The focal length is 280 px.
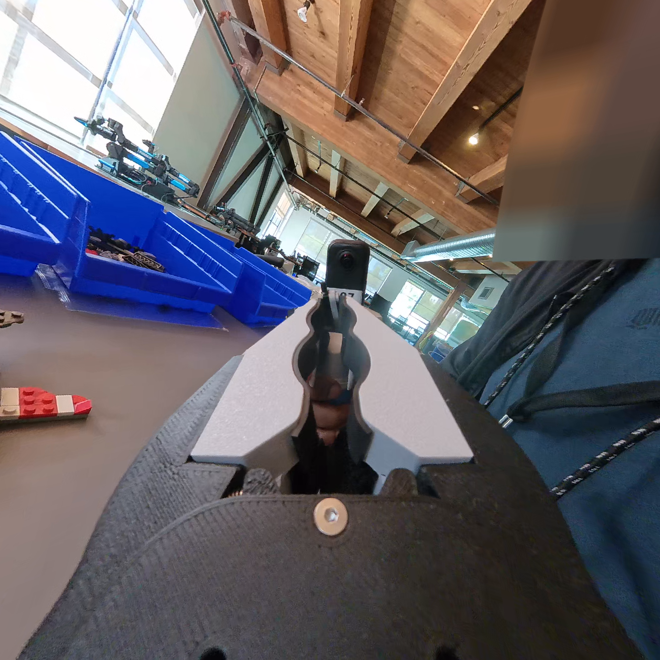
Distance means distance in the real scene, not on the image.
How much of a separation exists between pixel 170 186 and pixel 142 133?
70.77 inches

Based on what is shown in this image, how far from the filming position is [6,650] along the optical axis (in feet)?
0.314

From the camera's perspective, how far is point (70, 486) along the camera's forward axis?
5.84 inches

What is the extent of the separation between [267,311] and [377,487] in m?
0.387

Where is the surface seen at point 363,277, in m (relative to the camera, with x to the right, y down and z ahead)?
(0.036, -0.056, 0.295)

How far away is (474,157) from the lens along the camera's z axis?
4031 millimetres

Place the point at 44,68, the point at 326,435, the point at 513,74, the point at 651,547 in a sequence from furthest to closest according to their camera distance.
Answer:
the point at 513,74 > the point at 44,68 > the point at 326,435 > the point at 651,547

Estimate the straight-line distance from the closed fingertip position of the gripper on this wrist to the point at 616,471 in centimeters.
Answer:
20.0

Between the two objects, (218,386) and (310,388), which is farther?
(310,388)

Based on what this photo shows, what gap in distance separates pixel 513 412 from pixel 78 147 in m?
3.980

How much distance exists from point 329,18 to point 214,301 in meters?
4.572

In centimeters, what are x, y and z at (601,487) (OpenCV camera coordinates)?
(16.6, 9.6, 16.9)

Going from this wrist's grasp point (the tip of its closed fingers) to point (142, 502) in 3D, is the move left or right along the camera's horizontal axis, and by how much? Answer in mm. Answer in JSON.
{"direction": "left", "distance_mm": 38}

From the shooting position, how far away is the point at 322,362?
0.217 m

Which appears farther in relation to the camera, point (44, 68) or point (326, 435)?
point (44, 68)

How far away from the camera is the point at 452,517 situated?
5.0 centimetres

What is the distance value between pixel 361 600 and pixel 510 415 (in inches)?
9.95

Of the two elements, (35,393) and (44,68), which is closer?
(35,393)

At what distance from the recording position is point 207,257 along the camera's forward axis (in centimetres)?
49.6

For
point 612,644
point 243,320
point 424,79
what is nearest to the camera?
point 612,644

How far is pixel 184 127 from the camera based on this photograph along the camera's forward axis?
3947 mm

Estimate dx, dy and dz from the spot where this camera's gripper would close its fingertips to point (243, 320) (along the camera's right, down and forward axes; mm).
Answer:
(-165, -2, 374)

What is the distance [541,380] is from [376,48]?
452.2 centimetres

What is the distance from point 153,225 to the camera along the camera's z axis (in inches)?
22.49

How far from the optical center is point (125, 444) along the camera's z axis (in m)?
0.185

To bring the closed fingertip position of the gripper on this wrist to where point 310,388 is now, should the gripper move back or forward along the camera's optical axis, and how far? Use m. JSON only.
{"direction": "forward", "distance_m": 0.074}

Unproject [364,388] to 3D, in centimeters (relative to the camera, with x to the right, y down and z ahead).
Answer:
(1.0, 1.7, 8.2)
